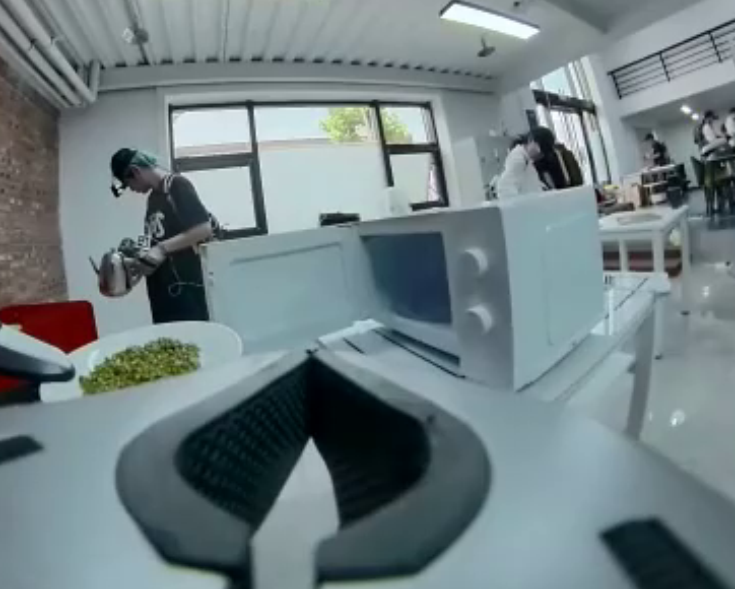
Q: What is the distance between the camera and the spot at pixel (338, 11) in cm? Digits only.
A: 158
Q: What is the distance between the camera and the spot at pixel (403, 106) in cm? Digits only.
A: 304
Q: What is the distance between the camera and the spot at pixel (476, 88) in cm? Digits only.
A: 311
